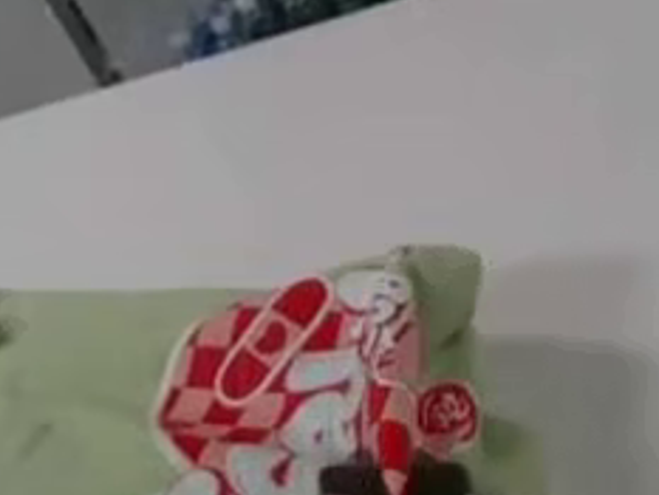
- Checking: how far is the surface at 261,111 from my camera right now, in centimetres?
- about 49.8 cm
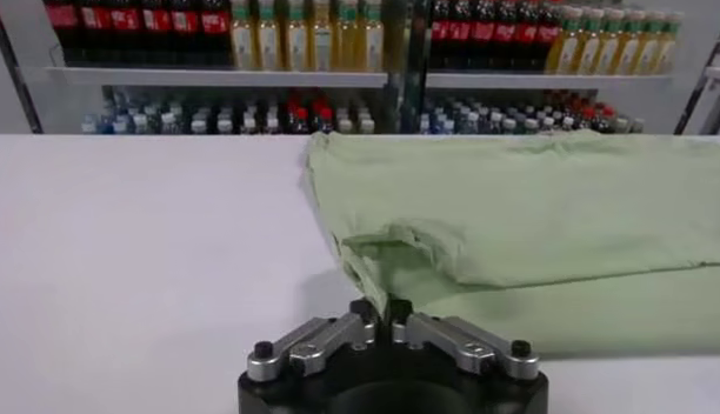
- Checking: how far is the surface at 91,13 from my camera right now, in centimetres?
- about 95.9 cm
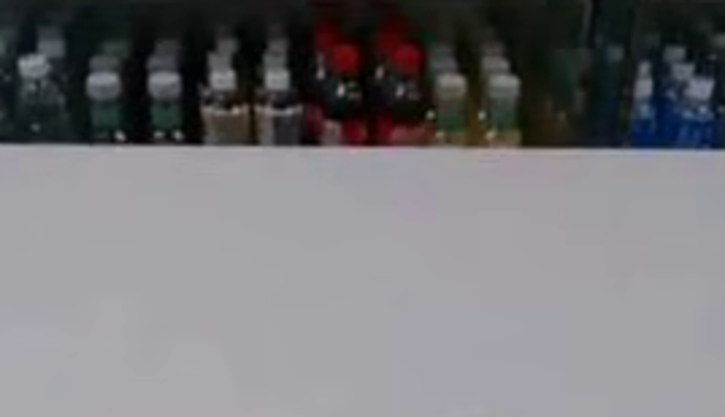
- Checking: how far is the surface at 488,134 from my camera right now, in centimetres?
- about 120.2 cm
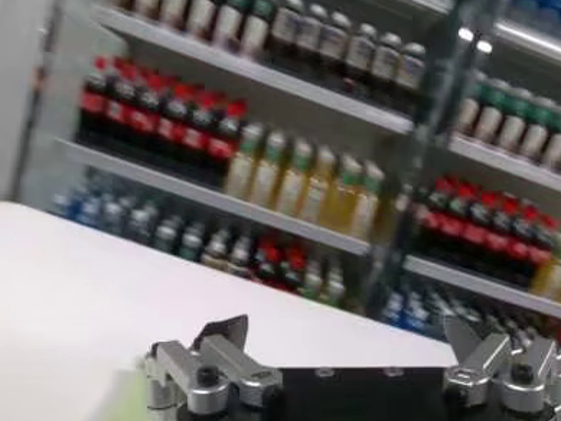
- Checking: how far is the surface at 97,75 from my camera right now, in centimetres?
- about 130.0 cm
